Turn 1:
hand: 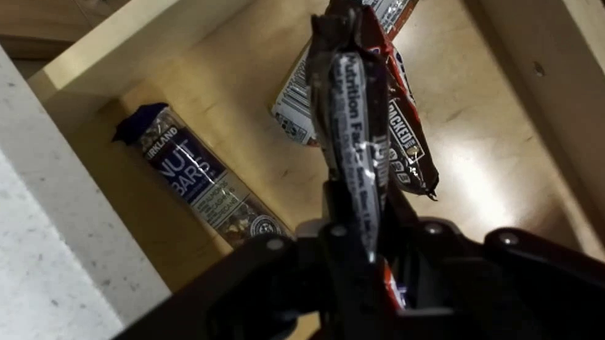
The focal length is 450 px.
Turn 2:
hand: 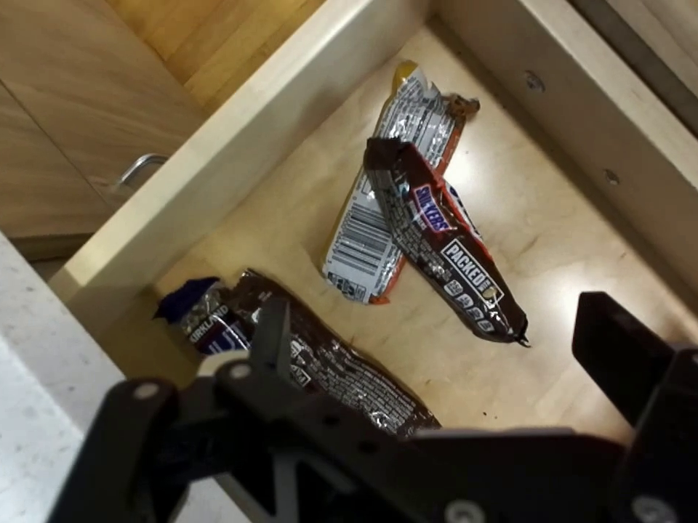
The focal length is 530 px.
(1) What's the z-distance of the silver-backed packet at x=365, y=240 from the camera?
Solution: around 27.5 centimeters
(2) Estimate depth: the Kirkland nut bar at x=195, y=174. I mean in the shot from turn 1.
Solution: around 28.8 centimeters
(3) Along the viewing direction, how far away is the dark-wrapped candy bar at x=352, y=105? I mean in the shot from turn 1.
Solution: around 13.7 centimeters
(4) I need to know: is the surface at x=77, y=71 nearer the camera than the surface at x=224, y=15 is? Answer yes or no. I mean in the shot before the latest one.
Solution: yes
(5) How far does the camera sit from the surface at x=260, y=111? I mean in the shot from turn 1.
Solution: around 29.5 centimeters
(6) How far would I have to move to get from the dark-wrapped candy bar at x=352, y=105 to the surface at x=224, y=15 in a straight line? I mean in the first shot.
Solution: around 16.3 centimeters
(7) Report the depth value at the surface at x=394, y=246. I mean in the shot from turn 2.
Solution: around 27.4 centimeters
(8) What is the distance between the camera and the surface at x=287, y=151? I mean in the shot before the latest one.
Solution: around 29.8 centimeters
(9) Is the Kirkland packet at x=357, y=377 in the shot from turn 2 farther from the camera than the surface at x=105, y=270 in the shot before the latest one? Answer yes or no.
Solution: yes
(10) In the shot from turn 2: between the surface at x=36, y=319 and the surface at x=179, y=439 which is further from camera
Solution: the surface at x=36, y=319
